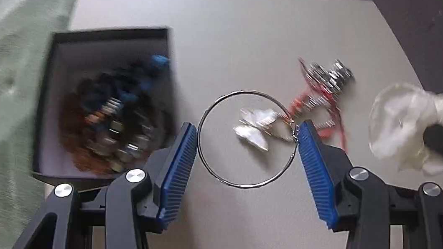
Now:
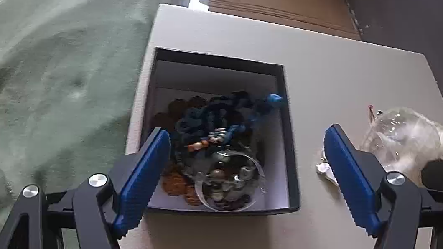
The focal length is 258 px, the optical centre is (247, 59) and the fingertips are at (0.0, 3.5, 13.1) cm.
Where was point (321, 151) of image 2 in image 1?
[240, 114]
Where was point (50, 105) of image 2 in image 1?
out of view
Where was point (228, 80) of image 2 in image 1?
[130, 52]
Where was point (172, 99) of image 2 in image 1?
[81, 79]
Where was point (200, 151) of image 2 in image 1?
[99, 124]
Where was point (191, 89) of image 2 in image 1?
[99, 67]
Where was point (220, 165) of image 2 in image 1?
[115, 135]
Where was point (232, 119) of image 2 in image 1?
[128, 89]
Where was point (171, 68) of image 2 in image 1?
[75, 49]
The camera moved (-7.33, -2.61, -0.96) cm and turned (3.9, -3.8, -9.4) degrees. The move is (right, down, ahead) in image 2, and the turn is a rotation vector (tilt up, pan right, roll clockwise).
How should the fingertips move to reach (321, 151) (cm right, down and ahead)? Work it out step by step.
In image 1: (240, 114)
Lens distortion: too large to triangulate
Depth by eye ≈ 23.9 cm
Right of the camera ≈ 7.4 cm
Down from the camera ≈ 9.2 cm
From the fingertips = (right, down, depth) - fingertips = (7.4, 9.2, 23.9) - (0.0, 3.5, 13.1) = (7.4, 5.7, 10.8) cm
Is that point where the fingertips would close? no
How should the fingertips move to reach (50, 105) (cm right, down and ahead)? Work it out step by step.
In image 1: out of view, so can't triangulate
Depth by eye ≈ 18.2 cm
Right of the camera ≈ -18.2 cm
Down from the camera ≈ 4.2 cm
From the fingertips = (right, down, depth) - fingertips = (-18.2, 4.2, 18.2) - (0.0, 3.5, 13.1) = (-18.2, 0.7, 5.1) cm
Is that point where the fingertips would close? no
